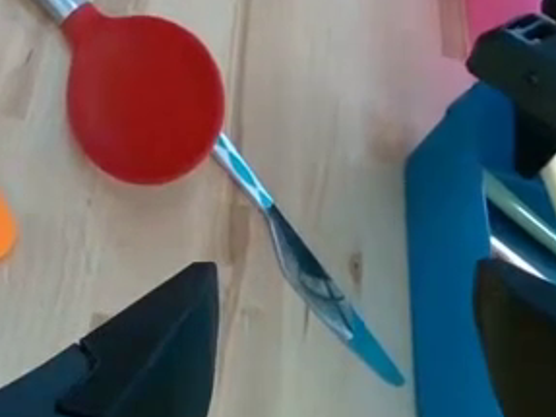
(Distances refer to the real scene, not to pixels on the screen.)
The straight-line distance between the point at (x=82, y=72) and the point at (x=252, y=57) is 100mm.
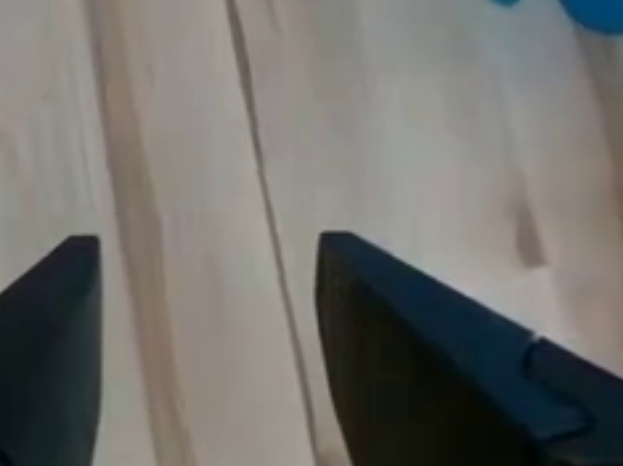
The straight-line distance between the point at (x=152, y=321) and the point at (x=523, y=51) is 151mm.
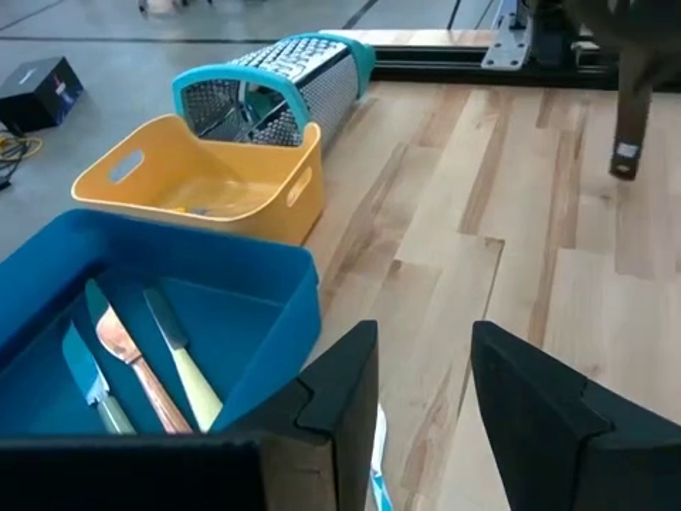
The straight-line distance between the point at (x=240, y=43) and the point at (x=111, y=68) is 907mm.
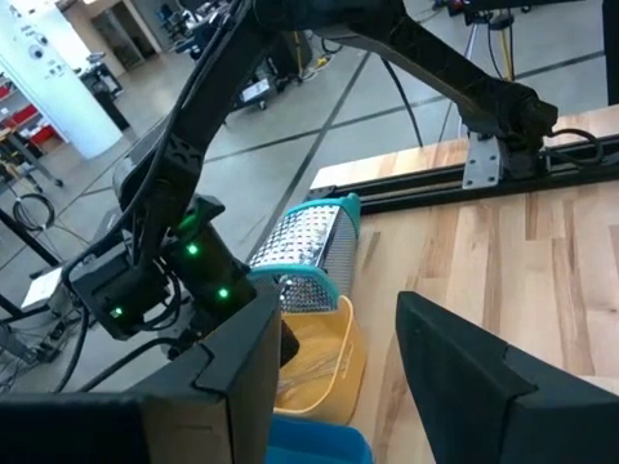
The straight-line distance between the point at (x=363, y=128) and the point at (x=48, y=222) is 2341mm.
